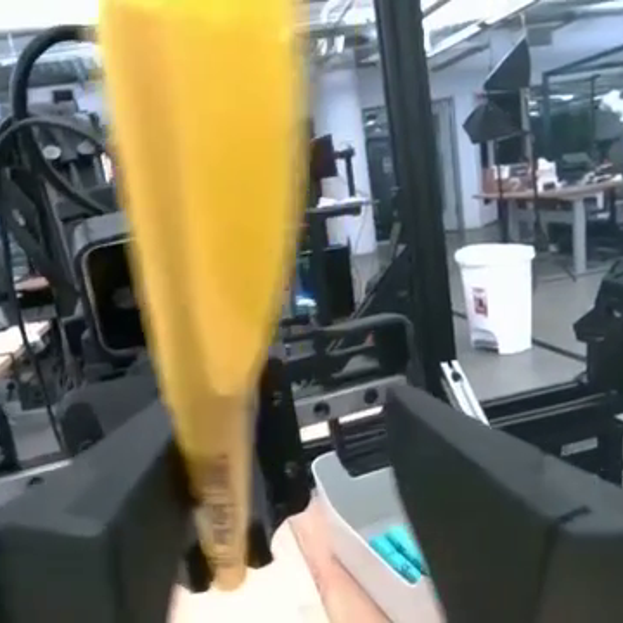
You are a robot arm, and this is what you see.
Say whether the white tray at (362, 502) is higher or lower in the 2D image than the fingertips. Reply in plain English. In the 2D image, the white tray at (362, 502) appears lower than the fingertips.
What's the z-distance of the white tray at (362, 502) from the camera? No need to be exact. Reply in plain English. The white tray lies at roughly 51 cm from the camera.
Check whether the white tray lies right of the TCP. Yes
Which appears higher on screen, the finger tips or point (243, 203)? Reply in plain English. Point (243, 203) is higher in the picture.
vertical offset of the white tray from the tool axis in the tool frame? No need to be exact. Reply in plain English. The TCP, moving up or down in the tool frame to center on the white tray, needs to go 28 cm down.
